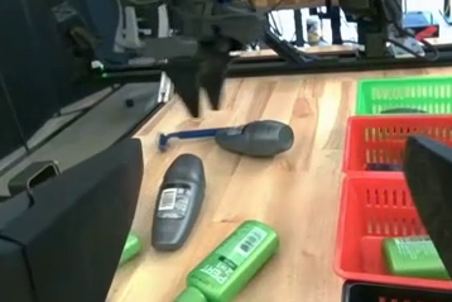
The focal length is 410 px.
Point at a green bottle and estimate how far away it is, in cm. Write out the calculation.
Pixel: (219, 277)
Edge pixels: (208, 256), (241, 288)
Span in pixels = √((241 - 208)² + (288 - 256)²) = 46 px
Physical span ≈ 3.4 cm
Depth = focal length × physical span / span in pixels = 410 × 3.4 / 46 = 30.3 cm
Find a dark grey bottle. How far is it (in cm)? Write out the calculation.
Pixel: (179, 197)
Edge pixels: (157, 196), (199, 210)
Span in pixels = √((199 - 157)² + (210 - 196)²) = 44 px
Physical span ≈ 4.3 cm
Depth = focal length × physical span / span in pixels = 410 × 4.3 / 44 = 40.1 cm
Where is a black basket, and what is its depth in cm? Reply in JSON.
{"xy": [374, 301], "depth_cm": 24.3}
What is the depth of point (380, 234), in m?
0.348
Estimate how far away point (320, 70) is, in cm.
76.9
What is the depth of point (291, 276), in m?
0.329
